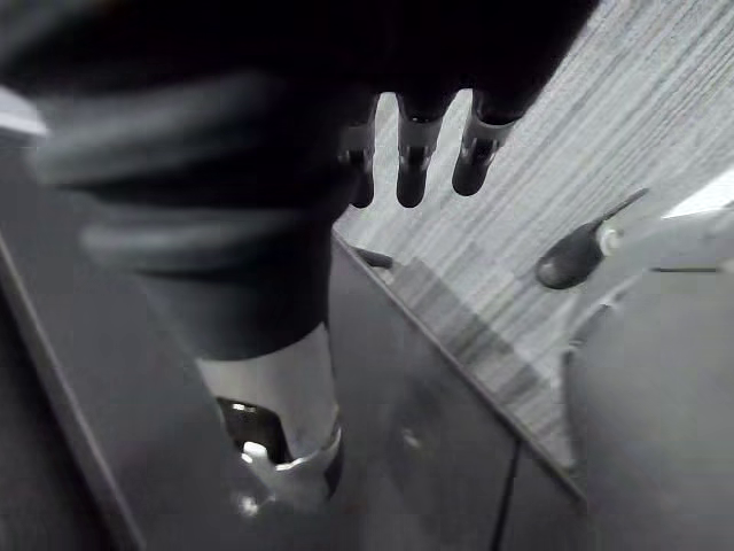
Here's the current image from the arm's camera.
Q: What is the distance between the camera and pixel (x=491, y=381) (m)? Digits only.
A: 0.605
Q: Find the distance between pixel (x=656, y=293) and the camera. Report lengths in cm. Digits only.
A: 12.3
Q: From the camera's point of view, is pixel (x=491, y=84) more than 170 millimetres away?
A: Nope.
